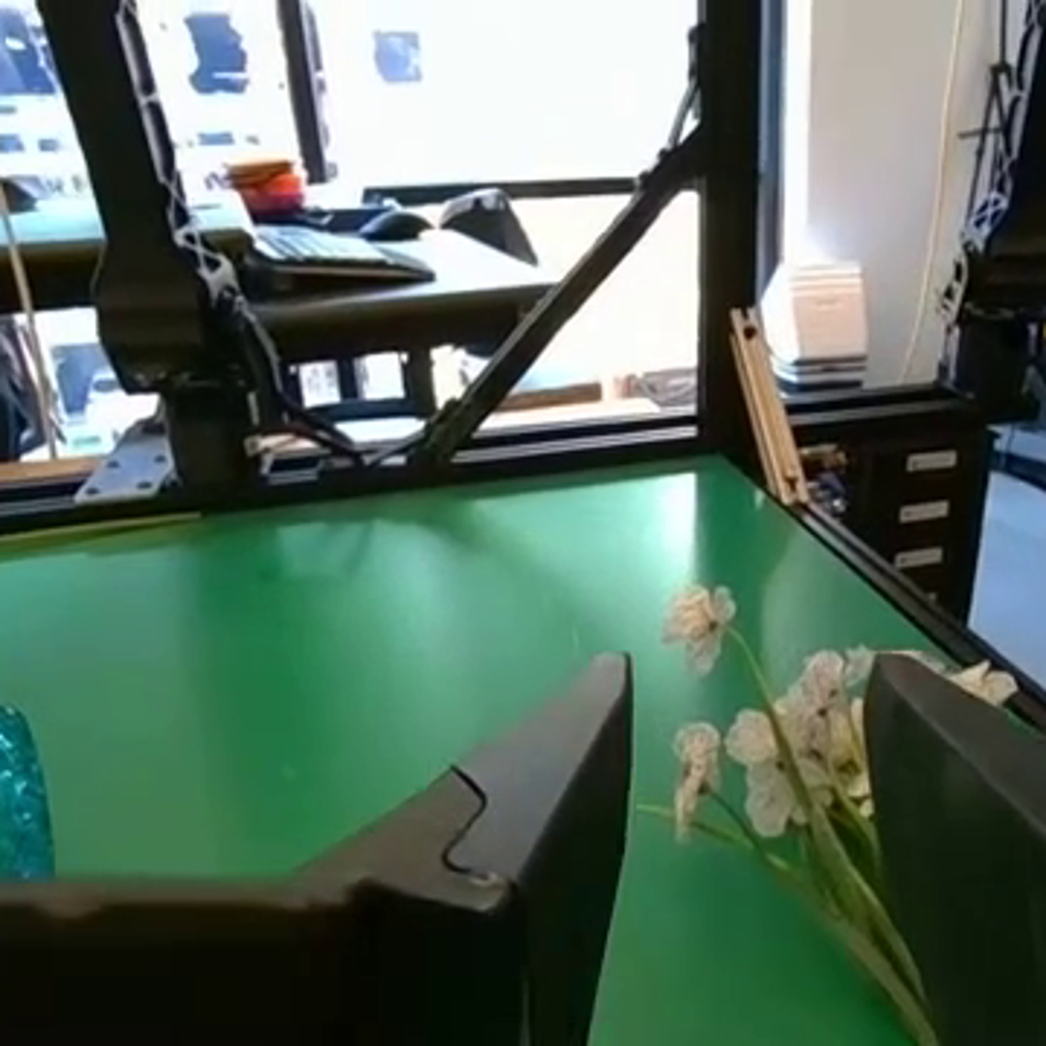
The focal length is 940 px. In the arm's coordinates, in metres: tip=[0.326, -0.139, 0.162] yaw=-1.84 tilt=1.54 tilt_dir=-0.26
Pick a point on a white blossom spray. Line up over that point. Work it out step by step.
White blossom spray: pixel (783, 748)
Where the gripper would land: below the image
Offset right in the image ≈ 0.026 m
Offset up in the image ≈ 0.173 m
Image right, in the arm's axes = (cos(yaw), sin(yaw)) = (cos(-1.84), sin(-1.84)) = (-0.266, -0.964)
Image up, in the arm's axes = (-sin(yaw), cos(yaw)) = (0.964, -0.266)
Move = offset right · image right + offset up · image up = 0.026 · (-0.266, -0.964) + 0.173 · (0.964, -0.266) = (0.160, -0.071) m
Goal = tip + move = (0.326, -0.139) + (0.160, -0.071) = (0.486, -0.210) m
Length of the move = √(0.160² + (-0.071)²) = 0.175 m
Lined up to begin with (within 0.02 m)? 0.175 ≥ 0.02, so no
